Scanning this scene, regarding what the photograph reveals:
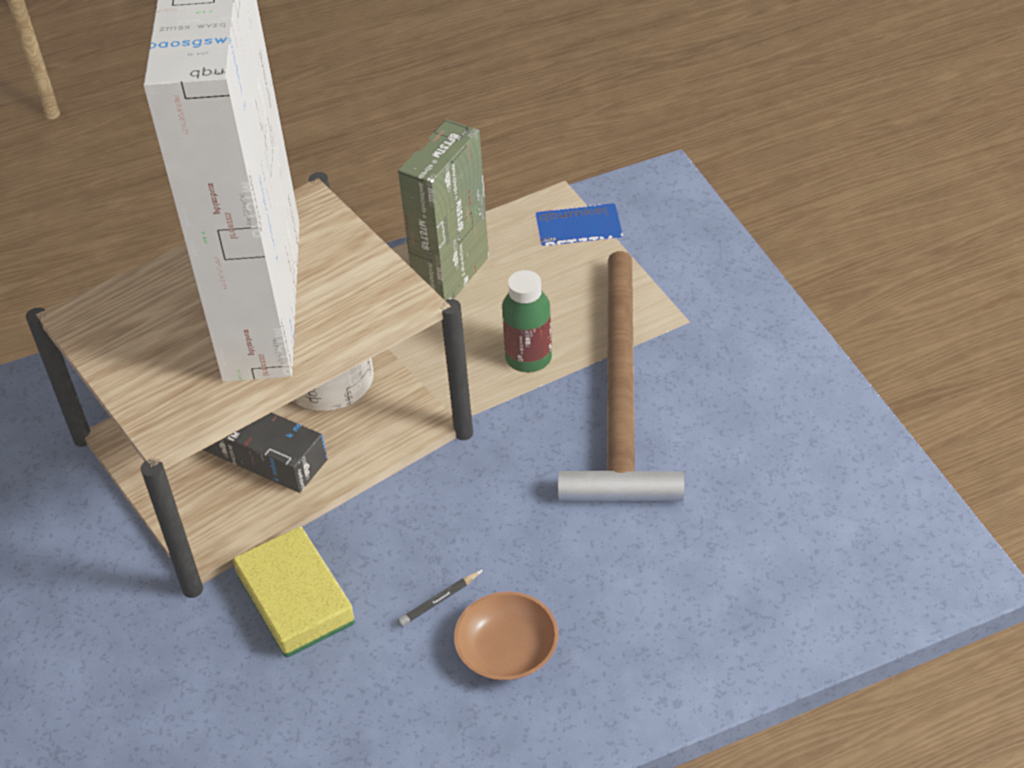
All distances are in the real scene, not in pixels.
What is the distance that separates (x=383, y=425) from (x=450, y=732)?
1.068 ft

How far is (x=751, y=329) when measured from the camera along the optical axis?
154.7 centimetres

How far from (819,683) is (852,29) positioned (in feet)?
6.748

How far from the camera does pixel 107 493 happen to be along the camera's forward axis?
1.444 metres

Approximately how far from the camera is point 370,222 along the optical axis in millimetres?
2750

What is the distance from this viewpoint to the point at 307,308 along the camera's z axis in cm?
135.7

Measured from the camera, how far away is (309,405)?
147.7cm

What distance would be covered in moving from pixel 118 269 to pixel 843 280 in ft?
3.999

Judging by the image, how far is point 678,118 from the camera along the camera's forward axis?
9.531 feet

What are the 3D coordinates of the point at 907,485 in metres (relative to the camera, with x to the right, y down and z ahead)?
(0.352, 0.090, 1.408)

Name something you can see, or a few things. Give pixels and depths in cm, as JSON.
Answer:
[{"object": "box", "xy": [445, 208], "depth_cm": 150.6}]

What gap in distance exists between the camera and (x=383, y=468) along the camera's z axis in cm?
143.6

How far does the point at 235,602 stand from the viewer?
135.6 centimetres

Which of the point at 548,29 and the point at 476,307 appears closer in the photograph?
the point at 476,307

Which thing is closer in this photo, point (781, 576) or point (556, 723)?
point (556, 723)

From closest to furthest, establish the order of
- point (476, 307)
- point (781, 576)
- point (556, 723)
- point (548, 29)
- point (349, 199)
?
point (556, 723) < point (781, 576) < point (476, 307) < point (349, 199) < point (548, 29)

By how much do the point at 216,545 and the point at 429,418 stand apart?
0.754 feet

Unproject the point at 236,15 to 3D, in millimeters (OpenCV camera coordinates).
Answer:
(-200, -267, 1148)
